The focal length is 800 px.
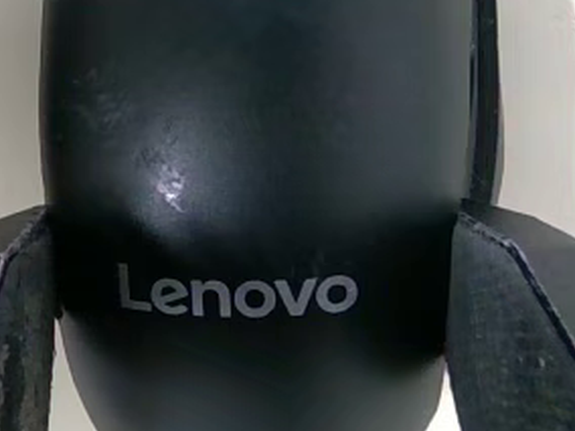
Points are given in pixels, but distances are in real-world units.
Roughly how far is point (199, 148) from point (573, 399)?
4.3cm

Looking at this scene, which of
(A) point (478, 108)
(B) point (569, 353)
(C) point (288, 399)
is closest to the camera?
(B) point (569, 353)

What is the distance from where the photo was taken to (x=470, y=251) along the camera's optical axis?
0.09 m

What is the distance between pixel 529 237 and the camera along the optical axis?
0.08 meters

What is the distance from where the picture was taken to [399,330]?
9.2cm

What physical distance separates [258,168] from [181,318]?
0.060ft

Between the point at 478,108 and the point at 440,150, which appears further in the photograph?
the point at 478,108

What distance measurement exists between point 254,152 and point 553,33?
0.218 feet

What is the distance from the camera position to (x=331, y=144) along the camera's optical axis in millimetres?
86

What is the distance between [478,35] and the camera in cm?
12.4

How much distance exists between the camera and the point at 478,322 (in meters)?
0.09

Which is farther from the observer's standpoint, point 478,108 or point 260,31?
point 478,108

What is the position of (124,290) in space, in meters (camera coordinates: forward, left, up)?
(0.088, 0.018, -0.008)

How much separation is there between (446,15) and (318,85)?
0.02 meters

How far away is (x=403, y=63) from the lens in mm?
91

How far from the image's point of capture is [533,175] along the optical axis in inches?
5.08

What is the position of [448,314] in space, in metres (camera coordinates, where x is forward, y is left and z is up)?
(0.097, -0.018, -0.011)

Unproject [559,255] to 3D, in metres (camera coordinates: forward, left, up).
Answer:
(0.077, -0.024, -0.004)

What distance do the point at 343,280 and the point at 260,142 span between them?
0.02m

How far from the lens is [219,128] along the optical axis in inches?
3.37

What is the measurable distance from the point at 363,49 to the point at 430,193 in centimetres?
1.7

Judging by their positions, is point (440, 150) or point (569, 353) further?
point (440, 150)

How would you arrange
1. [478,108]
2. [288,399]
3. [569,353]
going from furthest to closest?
[478,108] → [288,399] → [569,353]
